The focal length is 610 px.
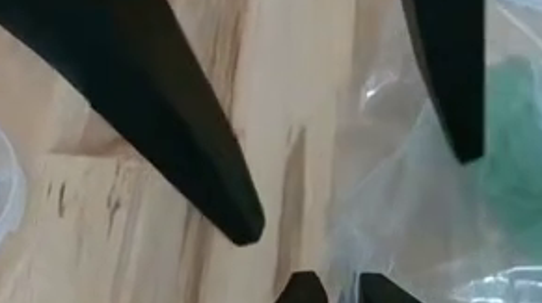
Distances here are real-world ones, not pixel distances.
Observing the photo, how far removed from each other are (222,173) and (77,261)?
15.7cm

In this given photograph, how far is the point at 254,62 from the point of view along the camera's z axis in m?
0.279

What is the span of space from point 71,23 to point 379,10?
225mm

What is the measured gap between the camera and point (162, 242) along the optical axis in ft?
0.784

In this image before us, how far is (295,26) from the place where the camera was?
11.36 inches

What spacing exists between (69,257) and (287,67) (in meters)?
0.126

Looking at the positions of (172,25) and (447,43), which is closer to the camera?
(447,43)

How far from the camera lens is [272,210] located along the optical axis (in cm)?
24.6

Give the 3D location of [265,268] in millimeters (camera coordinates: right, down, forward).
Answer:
(-2, 46, 235)

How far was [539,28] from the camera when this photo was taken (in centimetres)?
27.3

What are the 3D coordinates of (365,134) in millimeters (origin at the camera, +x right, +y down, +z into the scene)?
(41, -7, 262)

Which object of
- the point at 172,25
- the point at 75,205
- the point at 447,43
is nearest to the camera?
the point at 447,43

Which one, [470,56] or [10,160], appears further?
[10,160]

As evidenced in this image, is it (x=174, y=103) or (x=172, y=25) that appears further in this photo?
(x=172, y=25)

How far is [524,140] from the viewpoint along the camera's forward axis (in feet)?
0.745

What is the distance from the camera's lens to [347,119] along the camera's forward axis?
0.266m

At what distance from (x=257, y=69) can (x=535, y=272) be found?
14.4 centimetres

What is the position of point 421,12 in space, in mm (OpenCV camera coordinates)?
(21, -19, 86)

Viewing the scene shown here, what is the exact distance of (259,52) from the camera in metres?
0.282

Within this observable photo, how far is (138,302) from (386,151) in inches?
4.69

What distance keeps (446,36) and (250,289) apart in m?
0.163

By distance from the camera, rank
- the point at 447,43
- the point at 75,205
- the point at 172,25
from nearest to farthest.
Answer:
1. the point at 447,43
2. the point at 172,25
3. the point at 75,205

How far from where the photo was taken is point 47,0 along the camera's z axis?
3.45 inches
